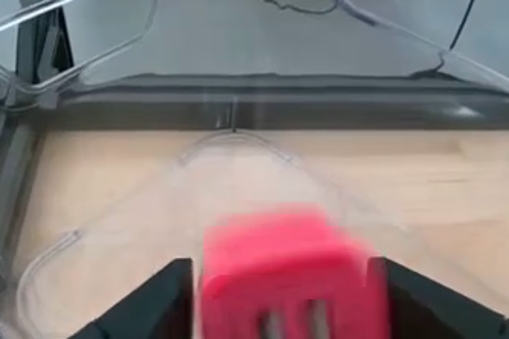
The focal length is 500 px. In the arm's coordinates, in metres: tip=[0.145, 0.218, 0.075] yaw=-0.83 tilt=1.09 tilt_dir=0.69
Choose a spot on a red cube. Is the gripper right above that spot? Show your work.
Red cube: pixel (297, 313)
Going straight down, the gripper lands at: (277, 274)
Error right in the picture ≈ 0.000 m
Error up in the picture ≈ -0.019 m
Picture right, in the arm's axes = (cos(yaw), sin(yaw)) = (cos(-0.83), sin(-0.83)) = (0.675, -0.738)
Picture up, in the arm's axes = (-sin(yaw), cos(yaw)) = (0.738, 0.675)
Move = error right · picture right + error up · picture up = 0.000 · (0.675, -0.738) + (-0.019) · (0.738, 0.675) = (-0.014, -0.013) m
New position = tip + move = (0.145, 0.218) + (-0.014, -0.013) = (0.131, 0.205) m
Distance to move = √((-0.014)² + (-0.013)²) = 0.019 m
Lined up (within 0.02 m)? 0.019 < 0.02, so yes
